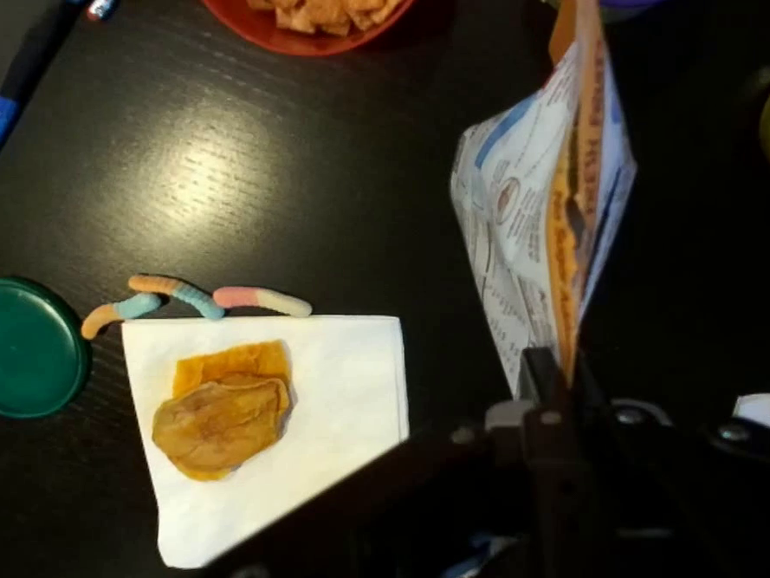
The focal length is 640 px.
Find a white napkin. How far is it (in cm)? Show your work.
Location: (349, 417)
Edges: (144, 445), (407, 423)
Apparent size = sqrt((407 - 144)**2 + (445 - 423)**2) = 264 px
True size ~ 16.6 cm
Depth = focal length * true size / apparent size = 640 * 16.6 / 264 = 40.2 cm
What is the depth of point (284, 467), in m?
0.395
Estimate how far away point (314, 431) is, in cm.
38.7
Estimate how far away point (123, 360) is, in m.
0.382
